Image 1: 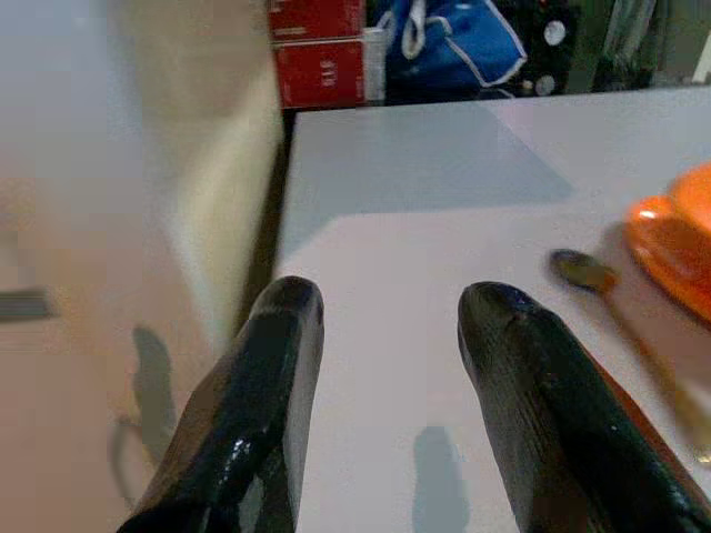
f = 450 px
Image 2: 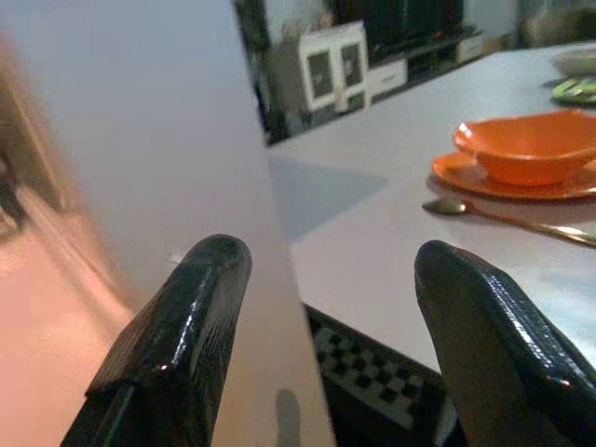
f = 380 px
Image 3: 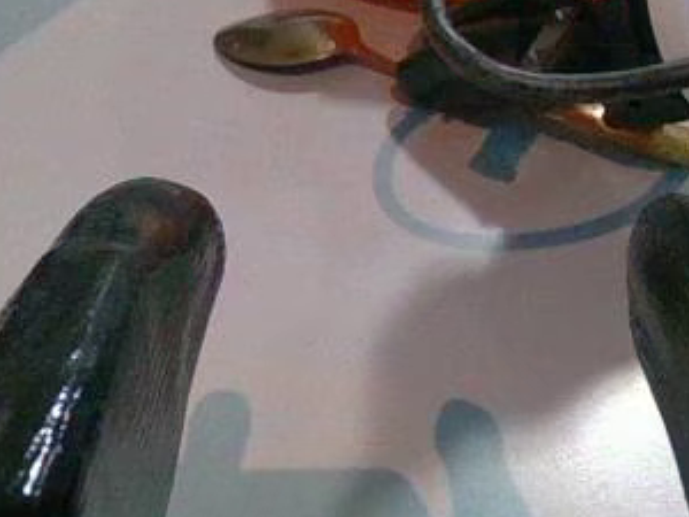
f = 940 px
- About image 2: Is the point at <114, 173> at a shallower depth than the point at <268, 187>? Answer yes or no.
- Yes.
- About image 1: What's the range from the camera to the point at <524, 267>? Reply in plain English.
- The point at <524, 267> sits 319 millimetres from the camera.
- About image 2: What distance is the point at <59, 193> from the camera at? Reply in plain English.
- The range from the camera to the point at <59, 193> is 125 millimetres.
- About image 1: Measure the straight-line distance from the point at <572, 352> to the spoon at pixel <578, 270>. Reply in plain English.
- The segment joining the point at <572, 352> and the spoon at pixel <578, 270> has a length of 269 millimetres.
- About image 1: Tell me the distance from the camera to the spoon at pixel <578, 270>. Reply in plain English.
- In camera coordinates, the spoon at pixel <578, 270> has a depth of 309 millimetres.
